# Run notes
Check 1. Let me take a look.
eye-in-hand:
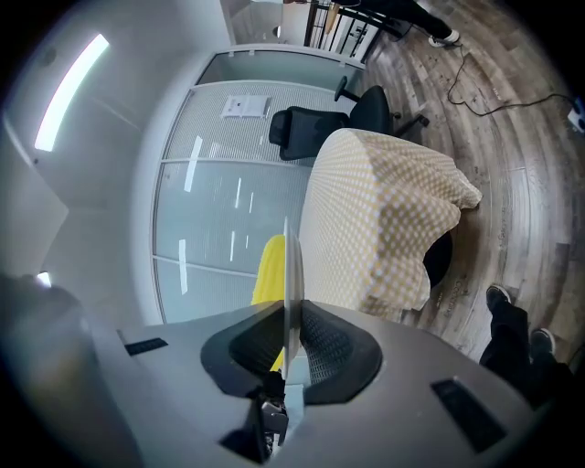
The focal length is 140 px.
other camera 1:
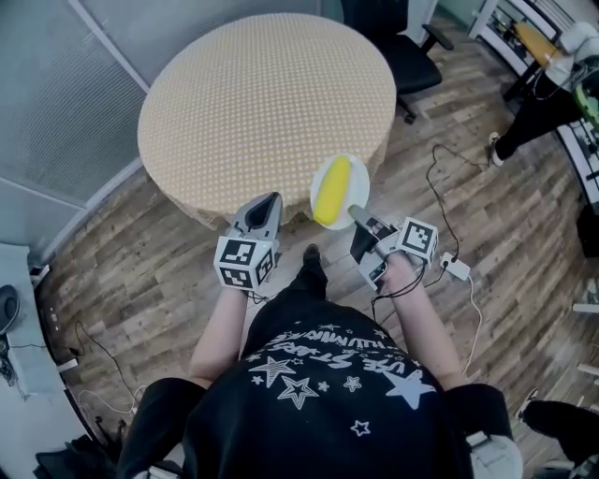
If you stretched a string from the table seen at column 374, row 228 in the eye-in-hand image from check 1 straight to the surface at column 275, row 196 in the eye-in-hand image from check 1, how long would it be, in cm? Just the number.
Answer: 109.1
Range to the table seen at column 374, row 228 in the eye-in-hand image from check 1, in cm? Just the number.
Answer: 20.5
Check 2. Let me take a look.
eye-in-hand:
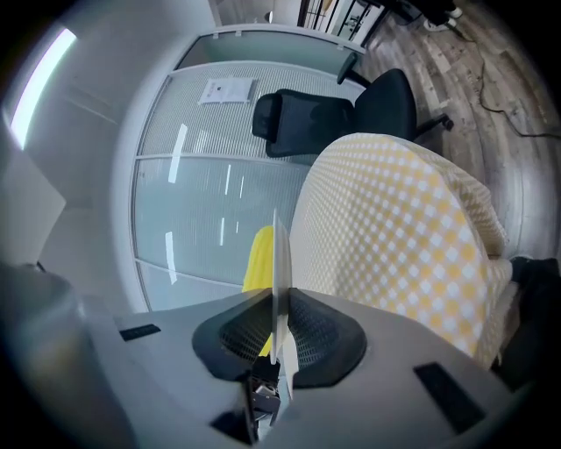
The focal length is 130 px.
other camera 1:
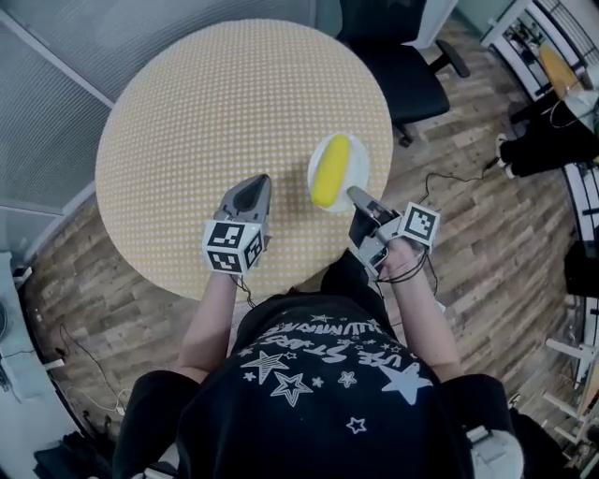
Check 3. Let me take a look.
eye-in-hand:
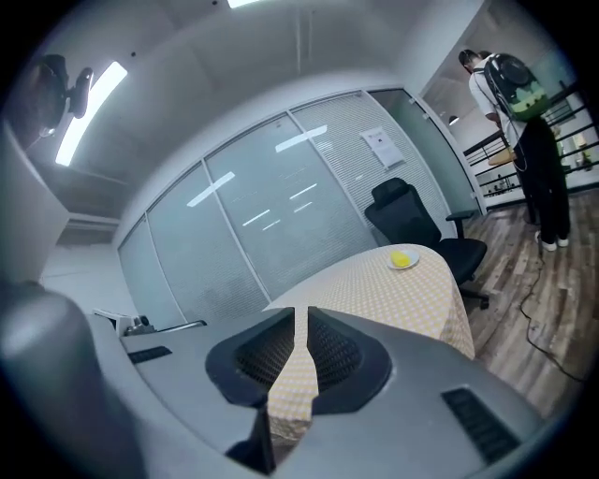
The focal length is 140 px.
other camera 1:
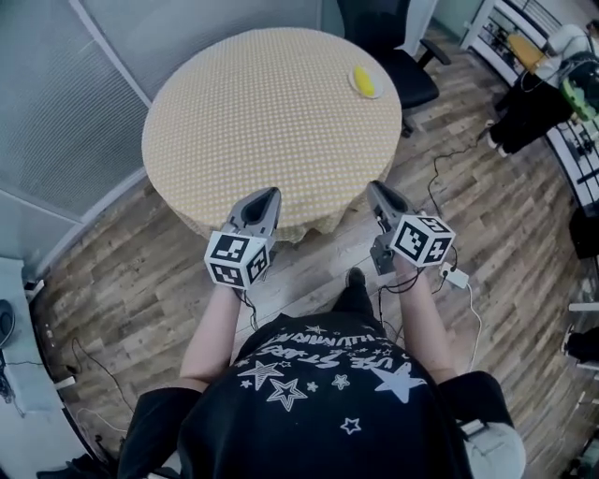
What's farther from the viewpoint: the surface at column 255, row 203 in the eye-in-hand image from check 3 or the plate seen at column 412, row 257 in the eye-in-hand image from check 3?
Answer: surface at column 255, row 203 in the eye-in-hand image from check 3
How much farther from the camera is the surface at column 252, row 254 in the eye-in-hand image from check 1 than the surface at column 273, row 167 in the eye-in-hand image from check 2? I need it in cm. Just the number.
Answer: 28.0
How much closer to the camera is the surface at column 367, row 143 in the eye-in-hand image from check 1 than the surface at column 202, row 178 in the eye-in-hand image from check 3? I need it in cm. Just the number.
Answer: 96.5
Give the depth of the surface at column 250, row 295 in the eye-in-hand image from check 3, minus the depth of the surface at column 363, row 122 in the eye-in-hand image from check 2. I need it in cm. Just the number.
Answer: 59.5
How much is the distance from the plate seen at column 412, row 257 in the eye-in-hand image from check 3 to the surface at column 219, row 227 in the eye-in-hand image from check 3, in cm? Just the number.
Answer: 139.4
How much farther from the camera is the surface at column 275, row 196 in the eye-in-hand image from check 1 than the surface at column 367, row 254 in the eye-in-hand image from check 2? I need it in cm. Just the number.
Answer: 103.6
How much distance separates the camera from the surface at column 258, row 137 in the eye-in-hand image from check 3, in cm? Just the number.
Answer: 122.4
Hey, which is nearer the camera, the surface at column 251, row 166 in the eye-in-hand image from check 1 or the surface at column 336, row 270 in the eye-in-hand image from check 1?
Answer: surface at column 336, row 270 in the eye-in-hand image from check 1
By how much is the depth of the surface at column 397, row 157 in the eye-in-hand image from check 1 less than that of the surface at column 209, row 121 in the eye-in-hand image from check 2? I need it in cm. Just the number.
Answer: 61.8
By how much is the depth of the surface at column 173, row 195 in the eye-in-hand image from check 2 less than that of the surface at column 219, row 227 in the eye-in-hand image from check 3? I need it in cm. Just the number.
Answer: 27.3
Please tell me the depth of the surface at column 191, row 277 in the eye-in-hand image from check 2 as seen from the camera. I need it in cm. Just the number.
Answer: 103.5
